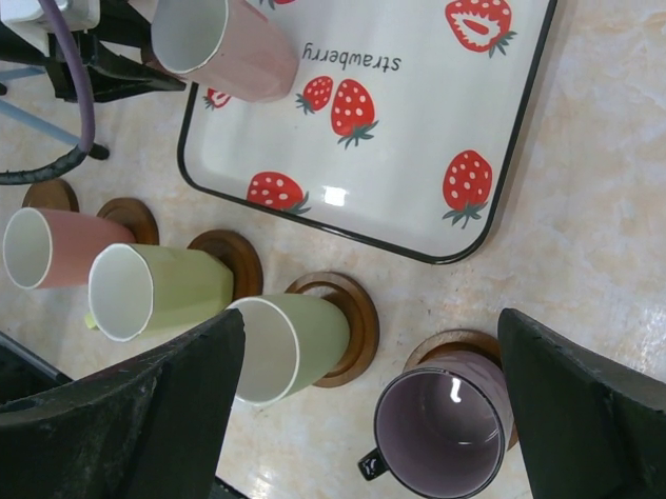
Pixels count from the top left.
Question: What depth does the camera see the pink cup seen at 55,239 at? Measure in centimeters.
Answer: about 43.9 cm

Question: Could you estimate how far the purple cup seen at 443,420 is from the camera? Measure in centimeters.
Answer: about 38.2 cm

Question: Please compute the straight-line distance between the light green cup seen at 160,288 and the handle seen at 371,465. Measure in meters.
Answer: about 0.220 m

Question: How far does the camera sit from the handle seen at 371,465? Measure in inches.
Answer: about 13.1 in

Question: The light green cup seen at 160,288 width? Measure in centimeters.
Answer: about 7.3 cm

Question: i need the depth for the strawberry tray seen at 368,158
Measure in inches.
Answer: about 16.7 in

